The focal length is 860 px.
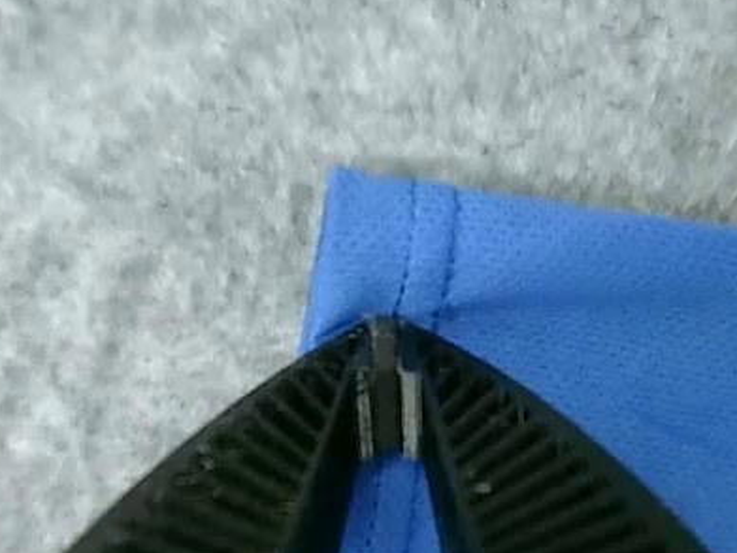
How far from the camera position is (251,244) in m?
0.122

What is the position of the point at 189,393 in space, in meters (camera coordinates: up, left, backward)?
(-0.016, 0.025, -0.127)

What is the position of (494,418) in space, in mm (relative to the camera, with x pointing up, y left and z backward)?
(-17, -16, -107)

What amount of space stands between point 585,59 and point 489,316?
0.128ft

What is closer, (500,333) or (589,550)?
(589,550)

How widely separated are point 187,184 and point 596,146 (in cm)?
5.8

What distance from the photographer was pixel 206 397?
12.7 centimetres

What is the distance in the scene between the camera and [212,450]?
0.103 metres

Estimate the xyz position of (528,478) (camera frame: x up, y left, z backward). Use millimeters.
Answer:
(-22, -18, -96)

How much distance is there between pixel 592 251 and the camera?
0.116 meters

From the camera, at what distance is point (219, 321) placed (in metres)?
0.125

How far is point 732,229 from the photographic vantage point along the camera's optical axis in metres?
0.116

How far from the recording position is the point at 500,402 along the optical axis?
0.358 feet

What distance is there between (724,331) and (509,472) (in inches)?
1.79

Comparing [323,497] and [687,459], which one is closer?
[323,497]

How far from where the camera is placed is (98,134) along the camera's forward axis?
0.393 ft

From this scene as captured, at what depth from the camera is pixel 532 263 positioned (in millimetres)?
116

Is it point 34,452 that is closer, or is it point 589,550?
point 589,550

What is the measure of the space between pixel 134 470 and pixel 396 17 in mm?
74

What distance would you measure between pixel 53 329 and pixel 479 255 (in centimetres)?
6.0

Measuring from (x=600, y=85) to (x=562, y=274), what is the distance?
0.028m
